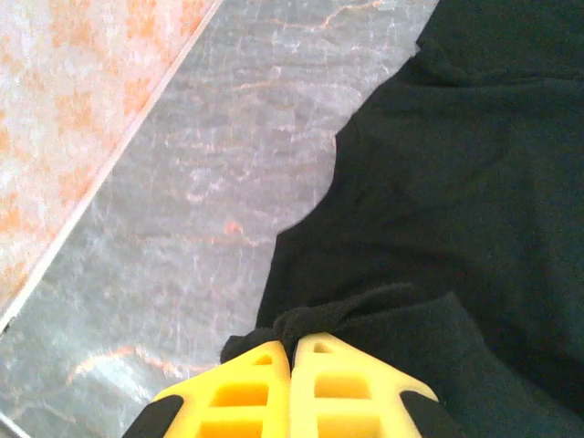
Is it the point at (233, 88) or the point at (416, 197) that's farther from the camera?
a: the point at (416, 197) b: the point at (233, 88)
b
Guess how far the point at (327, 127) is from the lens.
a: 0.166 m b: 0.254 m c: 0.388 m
c
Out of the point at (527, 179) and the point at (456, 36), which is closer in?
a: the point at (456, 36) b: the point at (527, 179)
b
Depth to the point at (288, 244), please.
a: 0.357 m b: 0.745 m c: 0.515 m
a
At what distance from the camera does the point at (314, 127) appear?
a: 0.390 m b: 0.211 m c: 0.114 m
a
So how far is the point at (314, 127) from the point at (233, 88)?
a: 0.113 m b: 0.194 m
a
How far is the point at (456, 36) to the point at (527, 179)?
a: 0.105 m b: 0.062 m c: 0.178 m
c
